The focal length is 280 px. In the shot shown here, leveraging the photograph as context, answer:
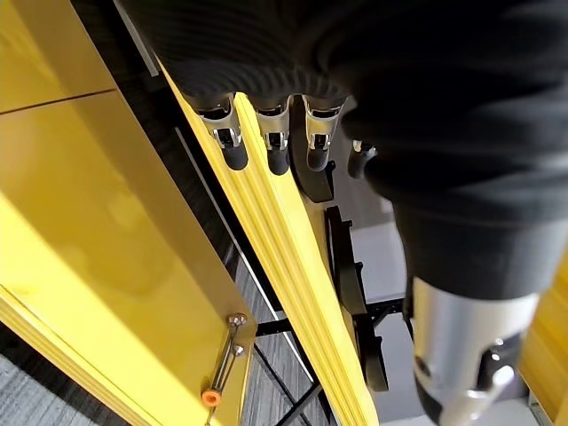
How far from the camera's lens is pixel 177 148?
96.2 centimetres

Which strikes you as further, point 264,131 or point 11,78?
point 11,78

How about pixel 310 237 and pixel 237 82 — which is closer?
pixel 237 82

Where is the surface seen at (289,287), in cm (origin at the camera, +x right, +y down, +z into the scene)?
(0.0, 6.8, 31.9)

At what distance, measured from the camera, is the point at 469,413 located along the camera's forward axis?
6.9cm

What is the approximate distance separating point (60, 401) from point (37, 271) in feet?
1.07

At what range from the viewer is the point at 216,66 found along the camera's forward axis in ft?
0.27

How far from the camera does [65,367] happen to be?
401 millimetres

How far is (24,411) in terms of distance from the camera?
1.535ft

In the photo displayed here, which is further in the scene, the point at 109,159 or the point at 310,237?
the point at 109,159

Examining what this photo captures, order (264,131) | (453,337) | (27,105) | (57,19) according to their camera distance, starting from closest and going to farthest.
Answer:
(453,337)
(264,131)
(27,105)
(57,19)

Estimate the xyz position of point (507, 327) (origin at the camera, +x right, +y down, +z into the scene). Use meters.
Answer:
(0.045, 0.020, 0.058)

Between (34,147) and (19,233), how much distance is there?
0.439 feet

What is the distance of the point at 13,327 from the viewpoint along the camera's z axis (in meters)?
0.36

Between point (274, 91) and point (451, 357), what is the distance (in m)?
0.09

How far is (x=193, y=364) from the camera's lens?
62.2 cm

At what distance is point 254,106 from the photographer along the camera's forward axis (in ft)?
0.44

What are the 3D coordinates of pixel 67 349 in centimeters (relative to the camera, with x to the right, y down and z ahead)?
(-31.0, 16.8, 38.9)

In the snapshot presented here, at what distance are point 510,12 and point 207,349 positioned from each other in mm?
763

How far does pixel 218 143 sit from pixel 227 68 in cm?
7.1

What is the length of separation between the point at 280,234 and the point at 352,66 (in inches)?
9.03

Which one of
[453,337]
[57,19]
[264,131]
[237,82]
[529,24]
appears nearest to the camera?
[529,24]

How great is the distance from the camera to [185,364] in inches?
23.61
